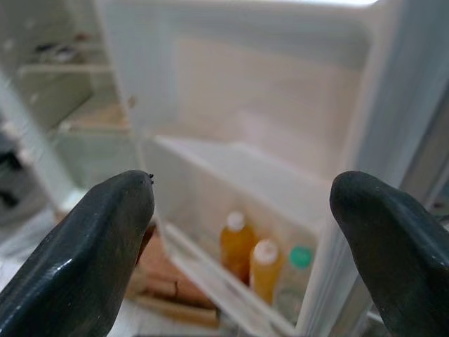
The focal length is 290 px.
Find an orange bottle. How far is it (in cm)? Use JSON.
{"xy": [237, 239], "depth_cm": 49.9}
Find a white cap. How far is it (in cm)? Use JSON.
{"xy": [265, 253], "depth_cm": 46.6}
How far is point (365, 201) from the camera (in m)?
0.081
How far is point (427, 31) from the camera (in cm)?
15.9
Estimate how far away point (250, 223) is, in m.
0.479
